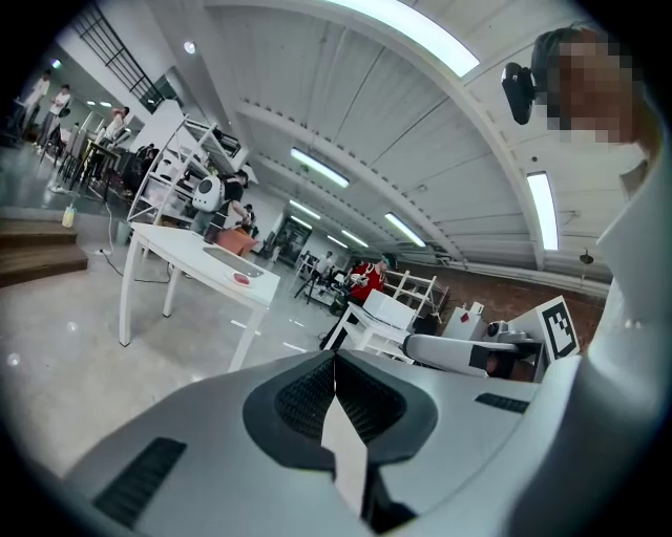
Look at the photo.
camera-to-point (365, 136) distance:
1.86 metres
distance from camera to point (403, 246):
4.66 metres
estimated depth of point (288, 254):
5.18 metres
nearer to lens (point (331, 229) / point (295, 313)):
point (295, 313)
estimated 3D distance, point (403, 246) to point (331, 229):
2.39 metres
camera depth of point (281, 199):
4.98 metres
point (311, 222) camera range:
5.09 metres
